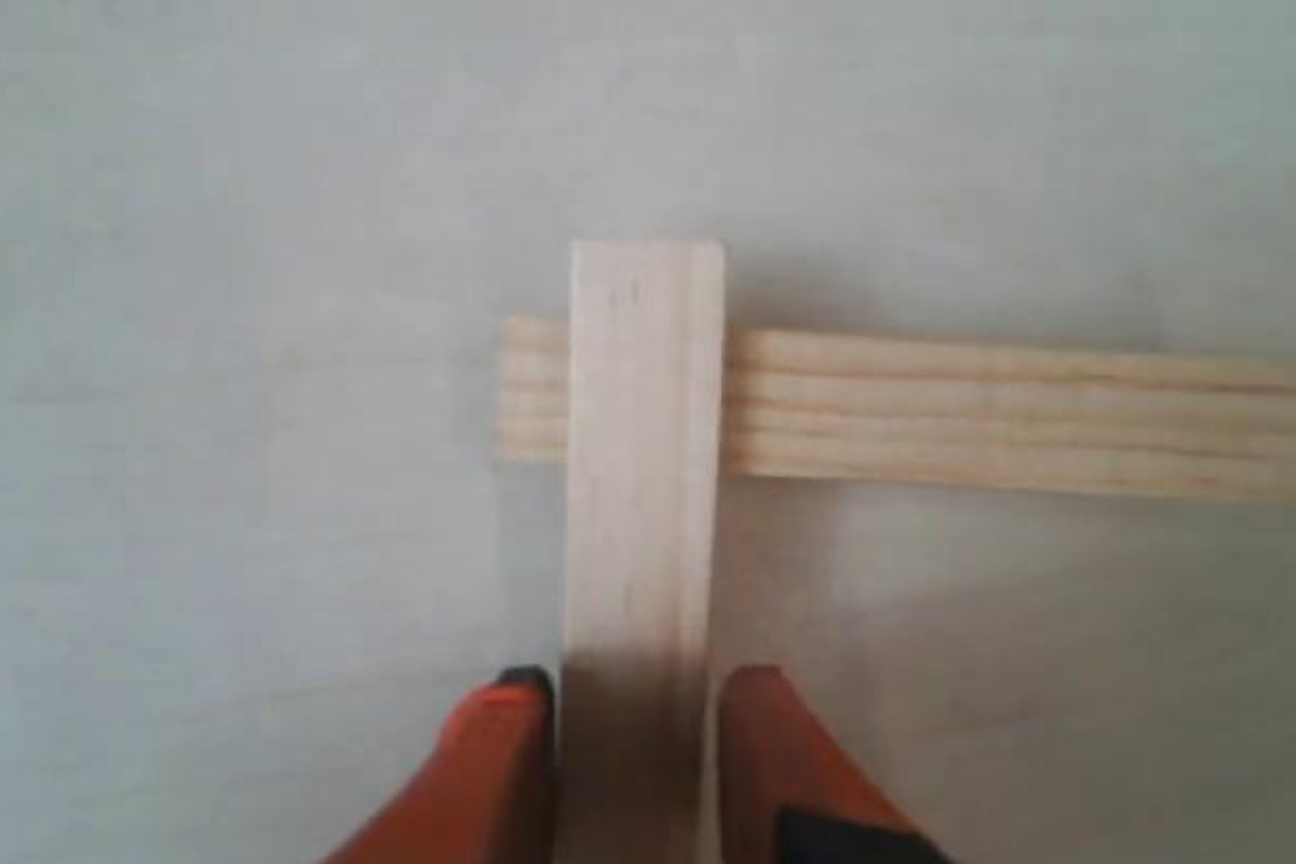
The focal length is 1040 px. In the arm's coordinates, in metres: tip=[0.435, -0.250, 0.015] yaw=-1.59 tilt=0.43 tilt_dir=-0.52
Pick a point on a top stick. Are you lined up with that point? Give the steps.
Top stick: at (645, 469)
Going straight down, the gripper lands at: (647, 742)
Gap right in the image ≈ -0.003 m
Gap up in the image ≈ 0.031 m
Image right, in the arm's axes = (cos(yaw), sin(yaw)) = (cos(-1.59), sin(-1.59)) = (-0.019, -1.000)
Image up, in the arm's axes = (-sin(yaw), cos(yaw)) = (1.000, -0.019)
Move = gap right × image right + gap up × image up = -0.003 × (-0.019, -1.000) + 0.031 × (1.000, -0.019) = (0.031, 0.002) m
Target = tip + move = (0.435, -0.250) + (0.031, 0.002) = (0.466, -0.248) m
Distance to move = √(0.031² + 0.002²) = 0.031 m
Lined up (within 0.02 m)? 0.031 ≥ 0.02, so no
